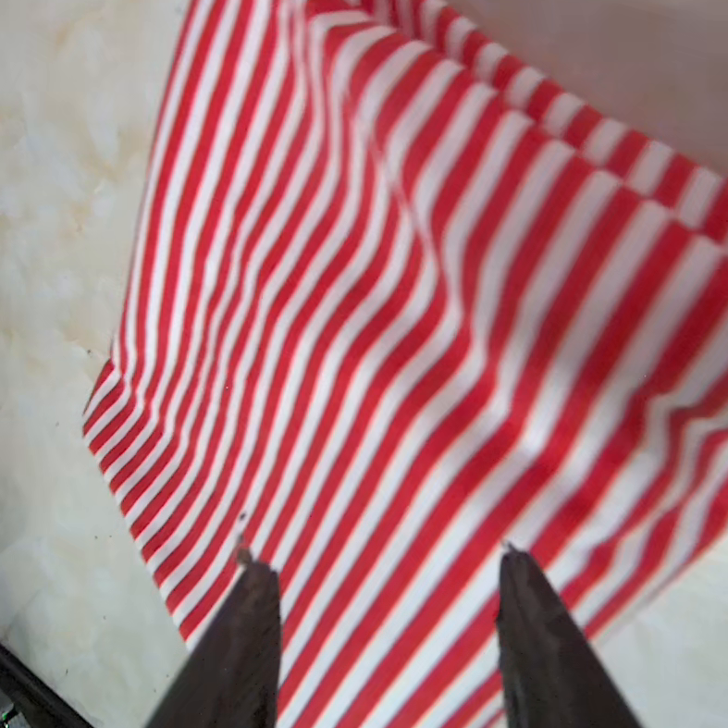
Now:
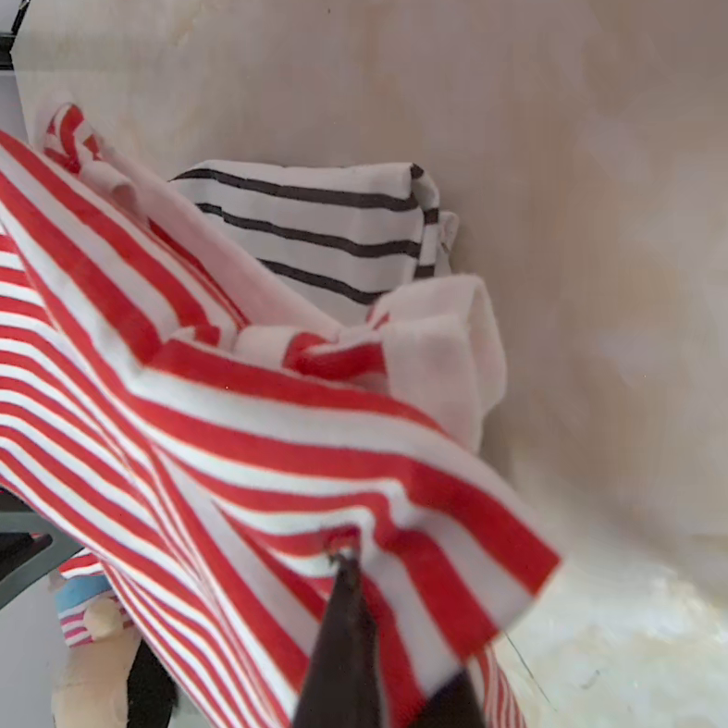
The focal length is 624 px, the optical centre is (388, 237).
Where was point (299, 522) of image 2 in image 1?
moved
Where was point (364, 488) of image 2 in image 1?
moved
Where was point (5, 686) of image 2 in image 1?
out of view
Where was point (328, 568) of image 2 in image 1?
moved
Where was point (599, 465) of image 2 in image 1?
hidden
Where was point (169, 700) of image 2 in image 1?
out of view
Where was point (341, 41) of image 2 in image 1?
out of view
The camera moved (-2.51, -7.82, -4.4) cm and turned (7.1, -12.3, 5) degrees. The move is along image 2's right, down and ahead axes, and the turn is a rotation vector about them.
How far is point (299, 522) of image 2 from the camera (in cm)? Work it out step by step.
Match in image 1: it moved, so can't triangulate
Estimated depth ≈ 9.6 cm
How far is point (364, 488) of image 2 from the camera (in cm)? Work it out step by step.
Match in image 1: it moved, so can't triangulate
Estimated depth ≈ 9.0 cm
